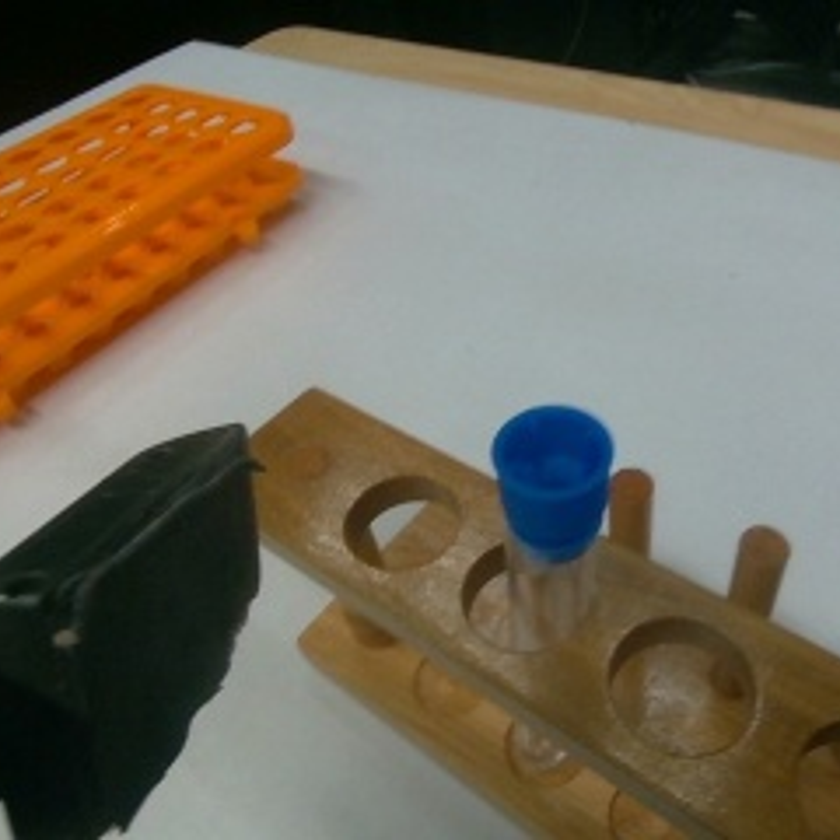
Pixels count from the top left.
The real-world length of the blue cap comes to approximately 0.022m.
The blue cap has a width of 0.014m.
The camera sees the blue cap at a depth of 0.107m.
